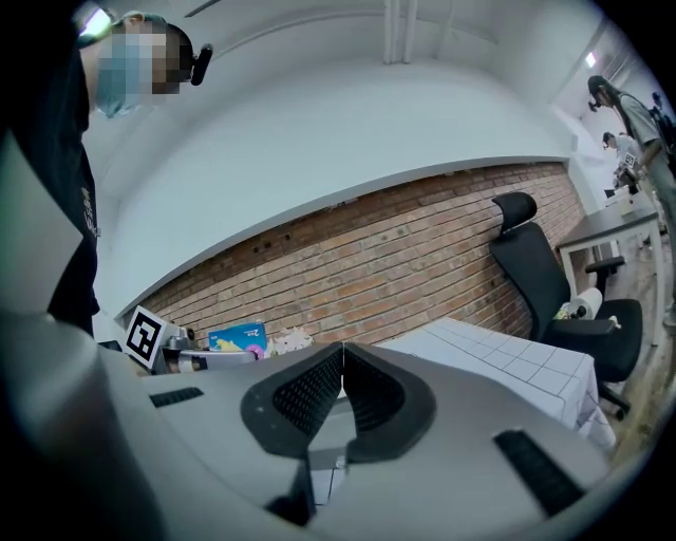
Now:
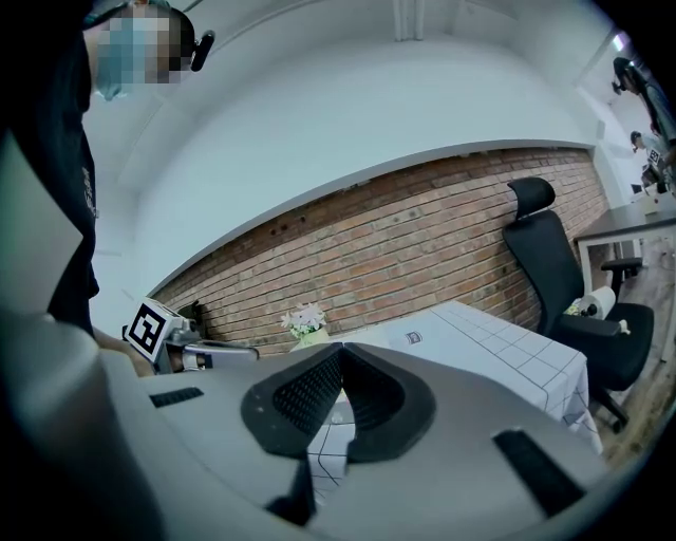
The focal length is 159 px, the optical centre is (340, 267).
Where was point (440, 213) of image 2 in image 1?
[428, 231]
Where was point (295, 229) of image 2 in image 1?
[279, 247]
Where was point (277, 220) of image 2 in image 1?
[260, 237]
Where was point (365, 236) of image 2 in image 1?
[353, 254]
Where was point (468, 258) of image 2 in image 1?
[457, 274]
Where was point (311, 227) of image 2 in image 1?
[296, 245]
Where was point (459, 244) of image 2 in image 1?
[448, 260]
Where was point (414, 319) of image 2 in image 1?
[407, 339]
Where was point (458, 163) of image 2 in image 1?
[444, 181]
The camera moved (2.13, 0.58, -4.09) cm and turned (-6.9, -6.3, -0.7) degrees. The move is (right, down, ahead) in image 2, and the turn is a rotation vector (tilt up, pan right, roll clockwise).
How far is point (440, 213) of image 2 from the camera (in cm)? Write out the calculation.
In image 1: (428, 231)
Lens distortion: too large to triangulate
Estimated depth ≈ 68.8 cm
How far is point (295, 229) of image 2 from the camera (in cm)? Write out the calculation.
In image 1: (279, 247)
Lens distortion: small
With the camera's turn undone = (279, 247) rotated by (6.9, 6.3, 0.7) degrees = (298, 228)
Parallax in x = 298 - 295 = 3 px, too small to triangulate
Estimated depth ≈ 84.6 cm
